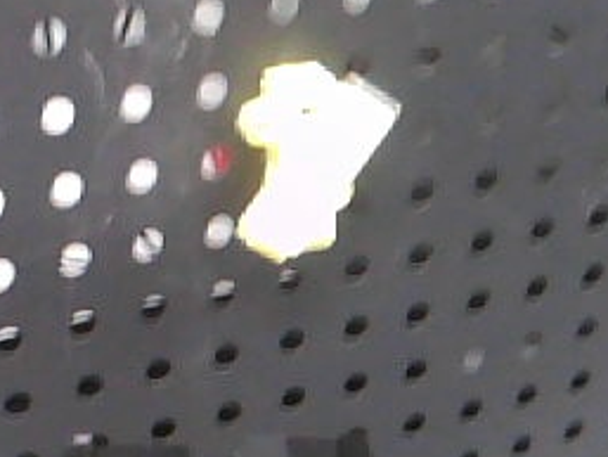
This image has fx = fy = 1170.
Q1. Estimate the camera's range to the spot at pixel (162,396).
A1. Approximately 25.8cm.

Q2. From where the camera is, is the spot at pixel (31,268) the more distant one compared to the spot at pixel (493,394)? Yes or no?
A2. No.

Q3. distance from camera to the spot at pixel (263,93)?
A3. Approximately 23.6cm.

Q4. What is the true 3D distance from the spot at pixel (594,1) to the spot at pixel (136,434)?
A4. Approximately 13.8cm.

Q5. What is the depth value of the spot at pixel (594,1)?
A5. Approximately 26.0cm.

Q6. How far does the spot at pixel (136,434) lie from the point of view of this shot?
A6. Approximately 25.9cm.

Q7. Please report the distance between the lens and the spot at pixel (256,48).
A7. Approximately 23.3cm.

